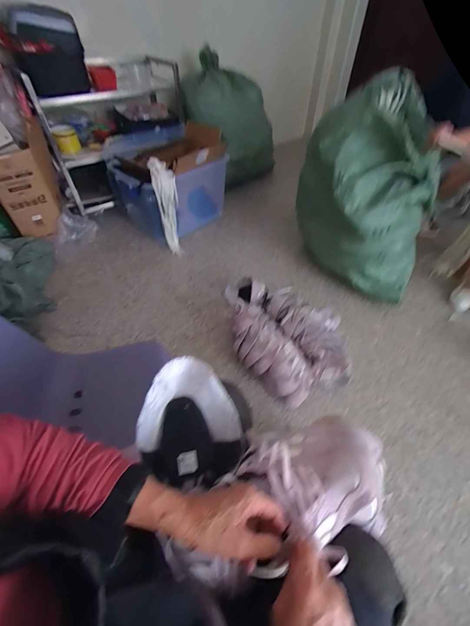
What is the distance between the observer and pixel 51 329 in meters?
1.15

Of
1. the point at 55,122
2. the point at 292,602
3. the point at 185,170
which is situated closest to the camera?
the point at 292,602

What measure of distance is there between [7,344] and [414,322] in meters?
1.44

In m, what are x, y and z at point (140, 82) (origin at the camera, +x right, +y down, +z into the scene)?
(-0.531, -1.305, 1.558)

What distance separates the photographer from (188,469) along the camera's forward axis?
16.64 inches

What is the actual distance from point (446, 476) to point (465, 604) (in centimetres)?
27.4

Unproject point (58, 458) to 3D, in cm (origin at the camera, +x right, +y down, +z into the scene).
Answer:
(-19.3, 15.9, 30.1)

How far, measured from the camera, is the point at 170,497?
314 mm

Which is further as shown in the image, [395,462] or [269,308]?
[269,308]

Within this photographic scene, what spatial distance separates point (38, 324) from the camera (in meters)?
1.16

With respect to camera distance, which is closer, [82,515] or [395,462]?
[82,515]

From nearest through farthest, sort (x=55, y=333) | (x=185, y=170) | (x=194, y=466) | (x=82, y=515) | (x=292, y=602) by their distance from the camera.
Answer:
(x=292, y=602) < (x=82, y=515) < (x=194, y=466) < (x=55, y=333) < (x=185, y=170)

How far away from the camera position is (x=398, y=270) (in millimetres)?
1201

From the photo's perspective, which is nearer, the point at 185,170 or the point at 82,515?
the point at 82,515

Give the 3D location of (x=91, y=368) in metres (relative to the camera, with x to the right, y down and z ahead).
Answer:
(-0.370, 0.144, 0.712)

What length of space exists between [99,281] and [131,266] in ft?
0.65

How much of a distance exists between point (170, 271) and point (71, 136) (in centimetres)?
90.8

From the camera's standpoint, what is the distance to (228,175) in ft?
6.59

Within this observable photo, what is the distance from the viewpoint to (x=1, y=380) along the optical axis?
594mm

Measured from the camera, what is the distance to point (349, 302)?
128.6 cm

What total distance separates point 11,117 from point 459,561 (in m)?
2.54

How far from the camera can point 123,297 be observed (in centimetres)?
129.5

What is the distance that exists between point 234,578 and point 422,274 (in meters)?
1.57
